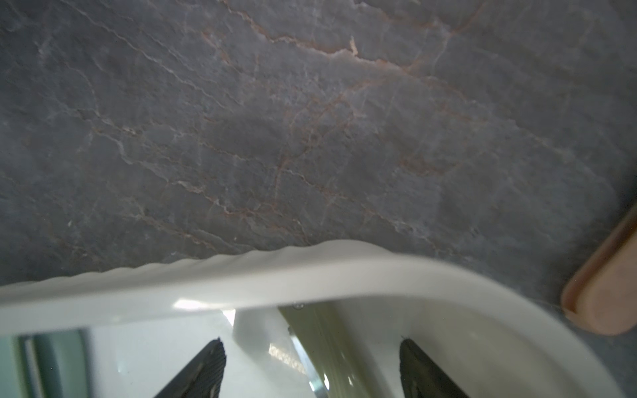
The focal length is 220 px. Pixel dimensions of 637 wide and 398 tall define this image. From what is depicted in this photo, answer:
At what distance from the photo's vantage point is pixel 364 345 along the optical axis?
105 mm

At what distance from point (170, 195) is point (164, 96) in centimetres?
4.4

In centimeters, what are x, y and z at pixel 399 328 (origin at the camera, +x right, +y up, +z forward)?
(4.2, -5.7, 10.5)

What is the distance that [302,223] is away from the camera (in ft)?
0.343

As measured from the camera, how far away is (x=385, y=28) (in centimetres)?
9.9

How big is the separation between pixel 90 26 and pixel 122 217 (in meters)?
0.086

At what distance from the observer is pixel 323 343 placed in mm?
105

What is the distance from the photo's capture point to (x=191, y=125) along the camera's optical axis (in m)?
0.106

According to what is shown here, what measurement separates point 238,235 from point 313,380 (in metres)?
0.073

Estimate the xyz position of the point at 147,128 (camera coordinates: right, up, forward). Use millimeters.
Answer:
(-79, 31, 107)

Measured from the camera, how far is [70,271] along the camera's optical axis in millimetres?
112

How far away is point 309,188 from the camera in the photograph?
0.104 meters

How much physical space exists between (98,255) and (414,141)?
0.529 ft

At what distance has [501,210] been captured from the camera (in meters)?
0.099

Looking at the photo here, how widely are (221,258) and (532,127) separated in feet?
0.494

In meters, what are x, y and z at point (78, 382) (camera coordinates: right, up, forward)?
(-0.113, -0.083, 0.108)

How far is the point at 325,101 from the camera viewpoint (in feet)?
0.333

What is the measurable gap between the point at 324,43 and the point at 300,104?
28 millimetres
